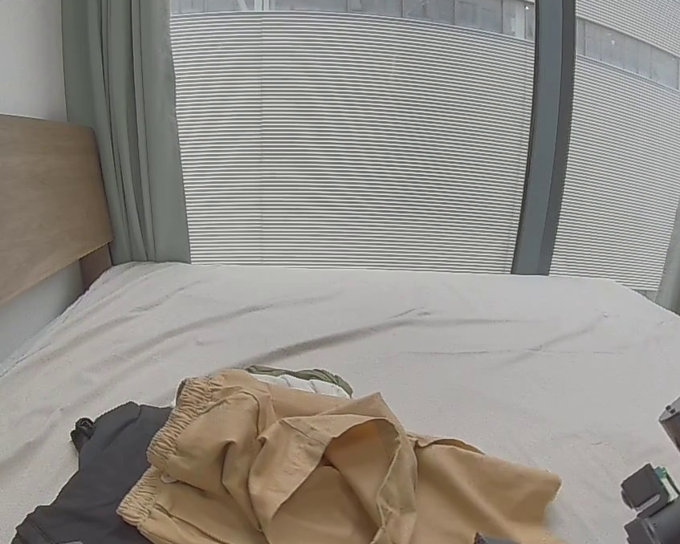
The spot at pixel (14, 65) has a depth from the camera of 82.7 centimetres.
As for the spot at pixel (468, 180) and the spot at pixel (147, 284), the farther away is the spot at pixel (468, 180).
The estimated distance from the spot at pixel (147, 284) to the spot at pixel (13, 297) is 42.0 centimetres.
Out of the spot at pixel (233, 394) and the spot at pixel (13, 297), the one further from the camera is the spot at pixel (13, 297).
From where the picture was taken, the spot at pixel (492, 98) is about 155.1 centimetres away.
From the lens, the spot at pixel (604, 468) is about 50.2 centimetres away.
